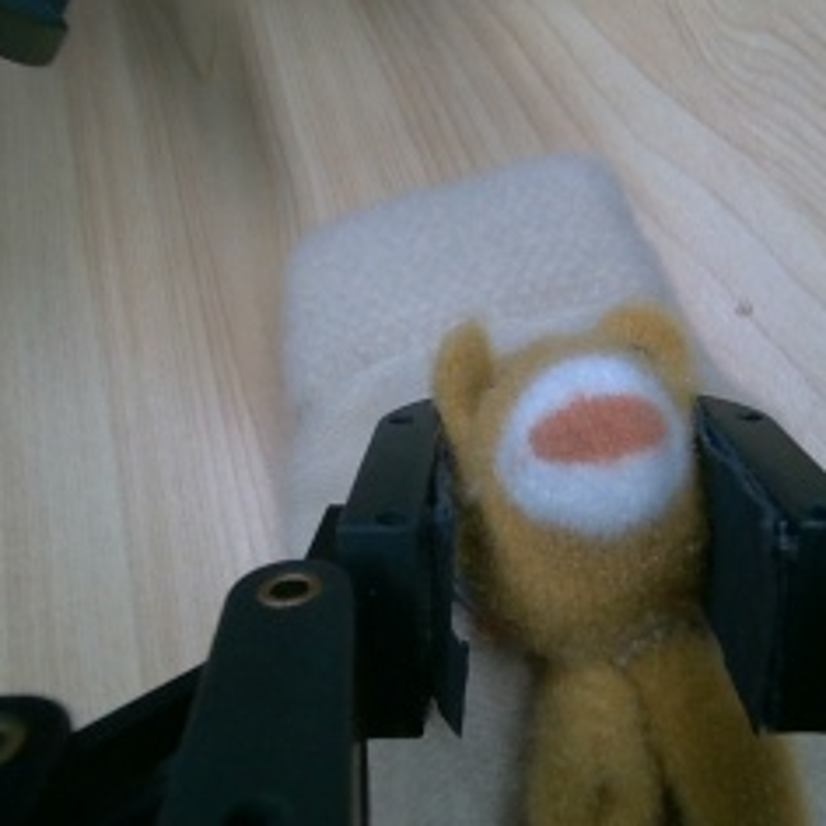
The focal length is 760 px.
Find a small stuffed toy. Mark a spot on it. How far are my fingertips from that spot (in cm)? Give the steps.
Where the fingertips would meet: at (563, 449), depth: about 11.2 cm
Small stuffed toy: at (568, 428), depth: about 8.7 cm
Forward = object depth - fingertip depth = 8.7 - 11.2 = -2.5 cm
Right of the fingertips: about -0.1 cm
Down from the fingertips: about -0.4 cm
Total distance = sqrt(forward^2 + right^2 + down^2) = sqrt((-2.5)^2 + (-0.1)^2 + (-0.4)^2) = 2.5 cm
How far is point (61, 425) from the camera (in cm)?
18.4
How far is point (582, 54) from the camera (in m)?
0.221
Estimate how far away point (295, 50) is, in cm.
23.2
